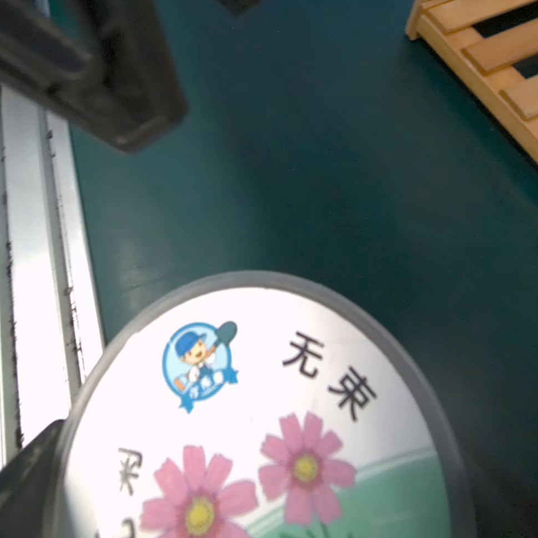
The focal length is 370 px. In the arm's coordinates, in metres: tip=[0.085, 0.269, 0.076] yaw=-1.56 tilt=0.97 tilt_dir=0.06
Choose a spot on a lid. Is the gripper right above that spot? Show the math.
Lid: at (259, 457)
Going straight down, the gripper lands at: (238, 443)
Gap right in the picture: about 0.005 m
Gap up in the picture: about -0.002 m
Picture right, in the arm's axes = (cos(yaw), sin(yaw)) = (cos(-1.56), sin(-1.56)) = (0.011, -1.000)
Picture up, in the arm's axes = (-sin(yaw), cos(yaw)) = (1.000, 0.011)
Move = gap right * picture right + gap up * picture up = 0.005 * (0.011, -1.000) + (-0.002) * (1.000, 0.011) = (-0.002, -0.005) m
Goal = tip + move = (0.085, 0.269) + (-0.002, -0.005) = (0.083, 0.264) m
Distance to move = sqrt((-0.002)^2 + (-0.005)^2) = 0.005 m
Lined up (within 0.02 m)? 0.005 < 0.02, so yes
